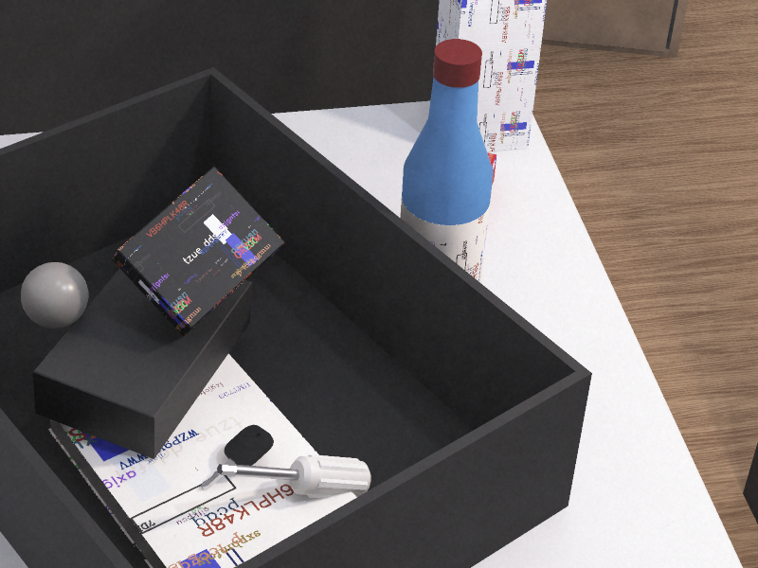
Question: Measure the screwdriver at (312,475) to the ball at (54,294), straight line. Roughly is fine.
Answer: 20 cm

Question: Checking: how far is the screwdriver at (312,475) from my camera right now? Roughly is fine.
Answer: 95 cm

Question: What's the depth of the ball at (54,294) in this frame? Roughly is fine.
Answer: 98 cm

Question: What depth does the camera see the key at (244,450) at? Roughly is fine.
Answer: 97 cm

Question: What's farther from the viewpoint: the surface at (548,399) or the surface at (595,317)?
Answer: the surface at (595,317)

